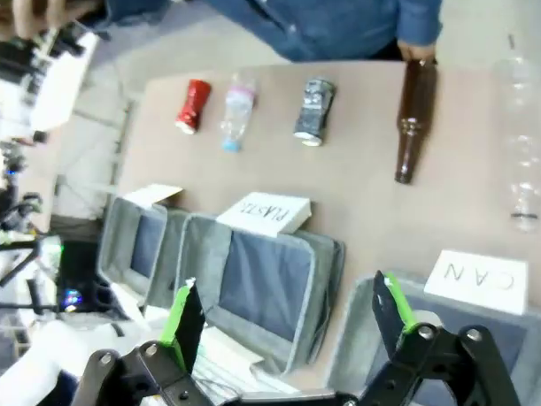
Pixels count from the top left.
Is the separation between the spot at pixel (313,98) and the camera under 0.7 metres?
Yes.
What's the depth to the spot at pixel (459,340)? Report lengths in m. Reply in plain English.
From the viewpoint of this photo, the spot at pixel (459,340) is 0.085 metres away.
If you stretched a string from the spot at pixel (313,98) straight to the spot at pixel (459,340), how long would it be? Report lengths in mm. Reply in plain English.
The Euclidean distance from the spot at pixel (313,98) to the spot at pixel (459,340) measures 470 millimetres.
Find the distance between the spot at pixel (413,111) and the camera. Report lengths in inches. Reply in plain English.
From the lens, the spot at pixel (413,111) is about 16.2 inches away.
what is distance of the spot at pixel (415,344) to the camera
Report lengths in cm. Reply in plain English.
The spot at pixel (415,344) lies at roughly 8.7 centimetres from the camera.
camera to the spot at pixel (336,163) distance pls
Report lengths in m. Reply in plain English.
The distance between the lens and the spot at pixel (336,163) is 0.520 metres.
